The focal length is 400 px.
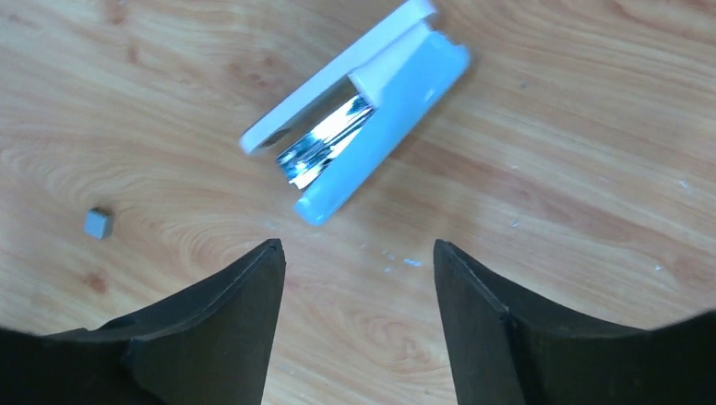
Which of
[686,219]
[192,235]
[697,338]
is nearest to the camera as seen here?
[697,338]

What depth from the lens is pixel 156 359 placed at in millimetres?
59

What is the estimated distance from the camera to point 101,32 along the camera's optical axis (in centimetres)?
21.3

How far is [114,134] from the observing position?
0.22 m

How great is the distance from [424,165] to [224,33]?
0.12 meters

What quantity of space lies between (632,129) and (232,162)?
0.20 m

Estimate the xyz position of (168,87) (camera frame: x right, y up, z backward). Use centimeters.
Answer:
(-10.2, 6.2, -21.2)

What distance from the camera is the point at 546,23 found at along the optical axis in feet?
0.57

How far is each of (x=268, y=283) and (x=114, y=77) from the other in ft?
0.55

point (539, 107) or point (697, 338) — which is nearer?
point (697, 338)

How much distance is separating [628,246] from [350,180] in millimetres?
135

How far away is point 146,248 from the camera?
23.6 centimetres

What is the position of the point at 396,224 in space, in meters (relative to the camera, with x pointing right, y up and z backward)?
(0.020, -0.011, -0.204)

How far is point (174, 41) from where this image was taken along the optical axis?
8.13 inches

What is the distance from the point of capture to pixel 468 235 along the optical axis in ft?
0.65

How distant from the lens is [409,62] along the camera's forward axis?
16.2 centimetres

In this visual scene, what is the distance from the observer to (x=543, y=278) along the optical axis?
195 millimetres

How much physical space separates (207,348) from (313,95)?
118 mm

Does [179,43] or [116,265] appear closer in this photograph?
[179,43]

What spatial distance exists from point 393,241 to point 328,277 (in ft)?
0.14

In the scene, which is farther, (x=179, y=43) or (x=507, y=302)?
(x=179, y=43)

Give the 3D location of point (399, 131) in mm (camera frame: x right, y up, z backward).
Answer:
(17, 30, -168)

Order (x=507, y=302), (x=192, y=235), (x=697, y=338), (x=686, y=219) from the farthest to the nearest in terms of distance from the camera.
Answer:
(x=192, y=235), (x=686, y=219), (x=507, y=302), (x=697, y=338)
